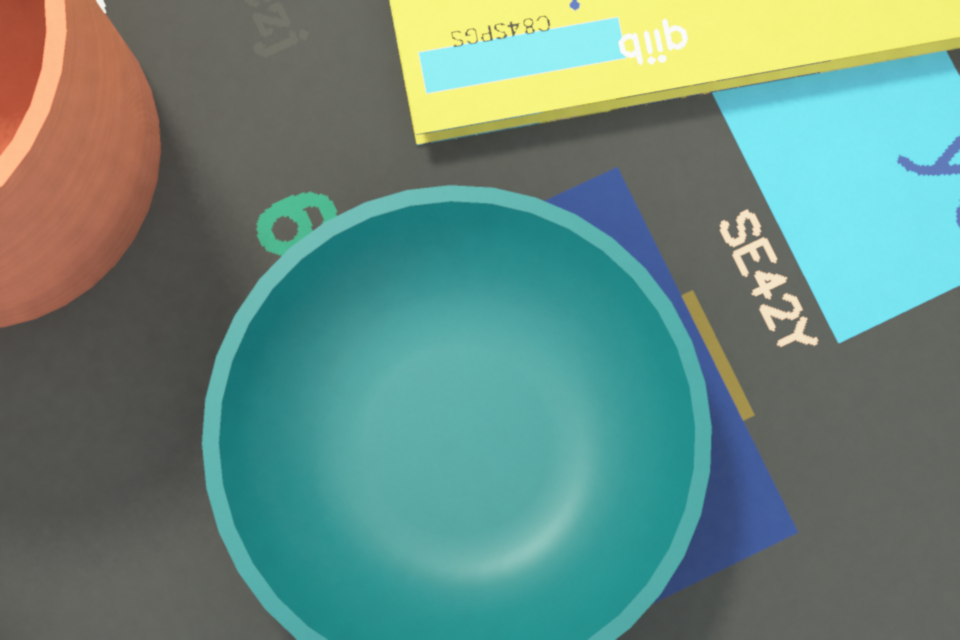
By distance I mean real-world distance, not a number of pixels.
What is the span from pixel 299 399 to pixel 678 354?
0.242ft

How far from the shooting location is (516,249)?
286mm

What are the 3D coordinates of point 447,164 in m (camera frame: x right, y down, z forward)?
(-0.007, -0.032, 0.303)

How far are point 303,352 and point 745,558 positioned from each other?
0.317 feet

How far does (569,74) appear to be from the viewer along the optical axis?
29.6cm

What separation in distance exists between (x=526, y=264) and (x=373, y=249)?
0.098ft

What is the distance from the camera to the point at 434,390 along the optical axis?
293 mm

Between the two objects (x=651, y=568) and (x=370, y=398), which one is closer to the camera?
(x=651, y=568)

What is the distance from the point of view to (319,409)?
291 mm

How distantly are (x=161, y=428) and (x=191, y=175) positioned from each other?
0.05m

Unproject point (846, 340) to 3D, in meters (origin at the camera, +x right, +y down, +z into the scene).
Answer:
(0.074, 0.004, 0.301)

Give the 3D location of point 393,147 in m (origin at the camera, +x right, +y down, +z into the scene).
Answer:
(-0.018, -0.035, 0.303)

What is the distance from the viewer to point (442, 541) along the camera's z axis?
29.0cm

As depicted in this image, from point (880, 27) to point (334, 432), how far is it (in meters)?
0.14

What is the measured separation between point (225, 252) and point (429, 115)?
0.163 feet

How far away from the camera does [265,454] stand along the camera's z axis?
0.923 feet

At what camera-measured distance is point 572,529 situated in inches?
11.36

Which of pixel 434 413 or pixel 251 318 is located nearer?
pixel 251 318

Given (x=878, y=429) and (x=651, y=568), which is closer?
(x=651, y=568)

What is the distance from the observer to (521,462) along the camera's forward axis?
0.29 m

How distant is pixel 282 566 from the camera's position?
0.27 metres
